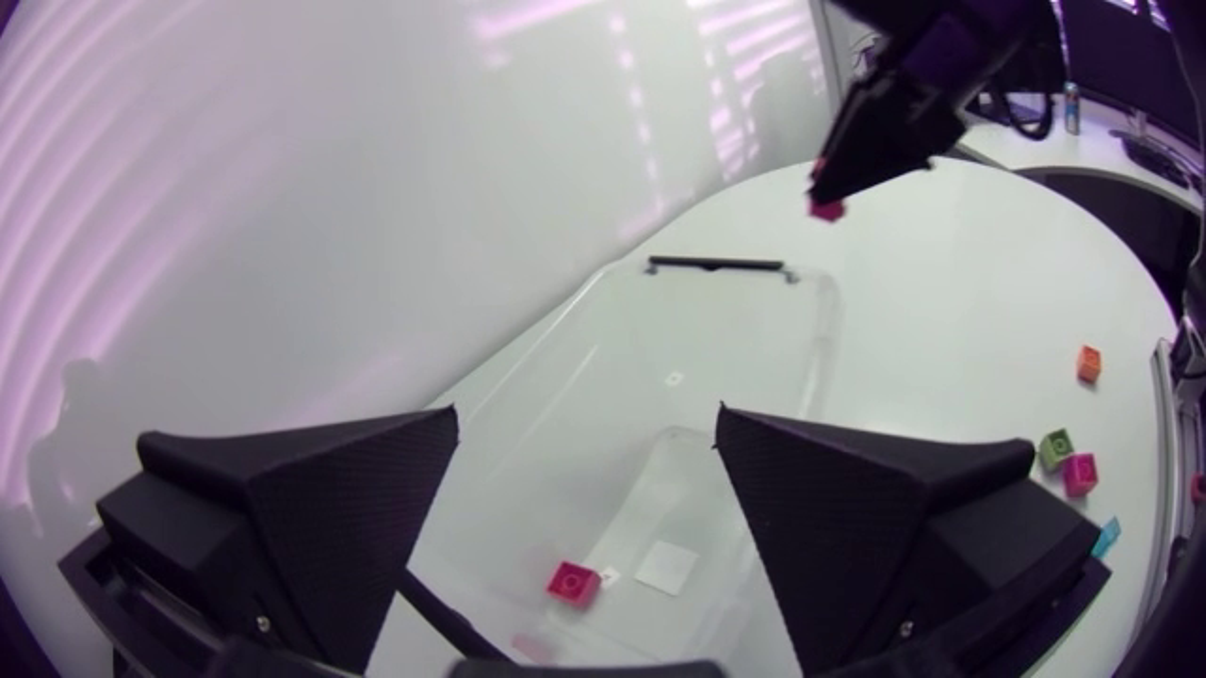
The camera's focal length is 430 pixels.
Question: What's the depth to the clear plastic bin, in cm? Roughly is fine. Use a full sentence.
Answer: As far as I can tell, the clear plastic bin is 33 centimeters from the camera.

